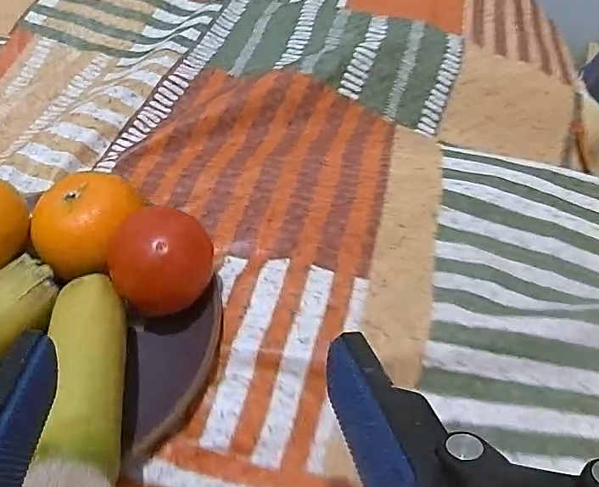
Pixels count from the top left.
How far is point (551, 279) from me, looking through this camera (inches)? 11.0 in.
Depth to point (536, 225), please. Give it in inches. 11.9 in.
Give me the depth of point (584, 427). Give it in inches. I'd estimate 8.8 in.
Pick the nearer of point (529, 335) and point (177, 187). point (529, 335)
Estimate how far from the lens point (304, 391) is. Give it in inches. I'd say 9.1 in.
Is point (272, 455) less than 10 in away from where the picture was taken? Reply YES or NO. YES.
